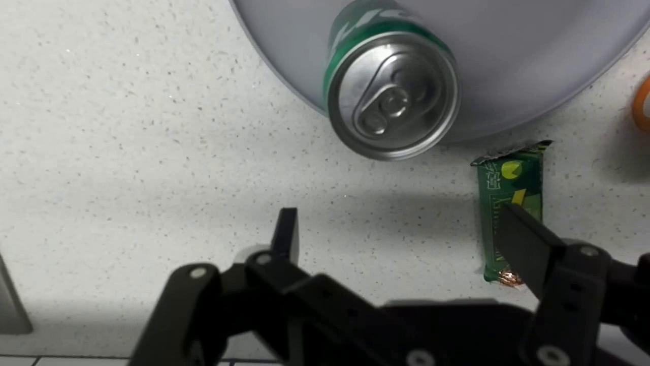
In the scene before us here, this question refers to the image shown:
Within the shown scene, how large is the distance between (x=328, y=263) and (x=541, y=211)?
0.573 ft

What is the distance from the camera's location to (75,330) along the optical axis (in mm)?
372

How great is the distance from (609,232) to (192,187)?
1.132 ft

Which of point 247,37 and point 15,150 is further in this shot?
point 15,150

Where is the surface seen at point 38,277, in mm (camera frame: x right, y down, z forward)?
(-264, 90, 338)

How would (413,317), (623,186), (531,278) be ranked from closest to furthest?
(413,317) → (531,278) → (623,186)

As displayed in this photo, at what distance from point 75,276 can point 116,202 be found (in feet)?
0.325

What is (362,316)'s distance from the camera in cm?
8.1

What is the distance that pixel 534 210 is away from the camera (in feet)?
0.901

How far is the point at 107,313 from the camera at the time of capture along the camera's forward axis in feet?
1.181

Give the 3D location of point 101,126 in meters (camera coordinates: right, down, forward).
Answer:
(-0.164, -0.038, 0.268)

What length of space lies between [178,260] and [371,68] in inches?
10.40

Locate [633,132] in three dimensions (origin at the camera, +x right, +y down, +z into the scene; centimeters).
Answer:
(22.1, -3.4, 26.8)

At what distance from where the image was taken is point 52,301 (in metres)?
0.353

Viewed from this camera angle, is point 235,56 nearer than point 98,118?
Yes

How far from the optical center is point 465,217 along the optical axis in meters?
0.304

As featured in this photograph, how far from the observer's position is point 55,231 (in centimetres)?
31.4

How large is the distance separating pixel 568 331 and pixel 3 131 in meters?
0.352

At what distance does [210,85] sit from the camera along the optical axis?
25.4cm

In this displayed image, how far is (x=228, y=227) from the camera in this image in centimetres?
31.1

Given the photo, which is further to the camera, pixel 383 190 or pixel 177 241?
pixel 177 241

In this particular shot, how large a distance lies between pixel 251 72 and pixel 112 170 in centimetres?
13.6

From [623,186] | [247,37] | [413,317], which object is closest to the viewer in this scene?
[413,317]
